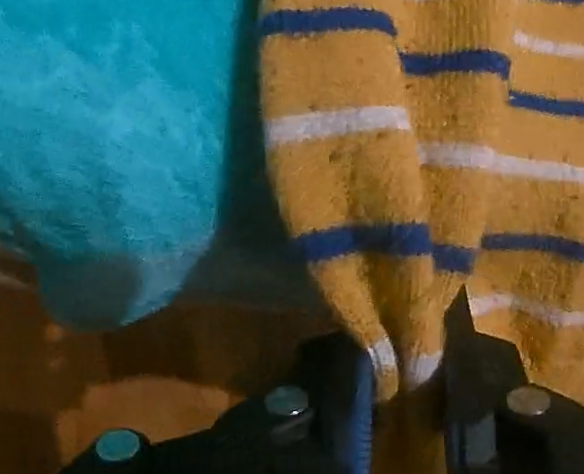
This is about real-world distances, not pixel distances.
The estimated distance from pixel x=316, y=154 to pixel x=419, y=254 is 0.026 m.
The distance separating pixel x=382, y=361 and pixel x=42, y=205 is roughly 0.081 m.
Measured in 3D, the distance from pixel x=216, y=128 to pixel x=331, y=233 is 0.035 m.
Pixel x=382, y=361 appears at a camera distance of 0.097 m.
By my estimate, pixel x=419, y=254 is 0.098 m from the camera.
